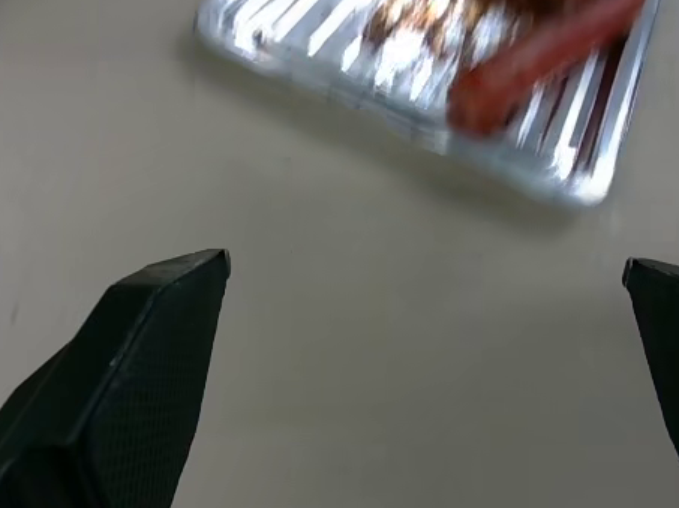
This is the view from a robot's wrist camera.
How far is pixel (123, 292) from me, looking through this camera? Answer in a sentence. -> From the lens, pixel (123, 292) is about 8 centimetres away.
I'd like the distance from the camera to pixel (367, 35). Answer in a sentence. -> The z-distance from the camera to pixel (367, 35) is 21 centimetres.
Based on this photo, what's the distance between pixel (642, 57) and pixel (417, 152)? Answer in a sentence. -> Between pixel (642, 57) and pixel (417, 152), the distance is 10 centimetres.
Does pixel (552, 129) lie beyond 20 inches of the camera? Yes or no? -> No.
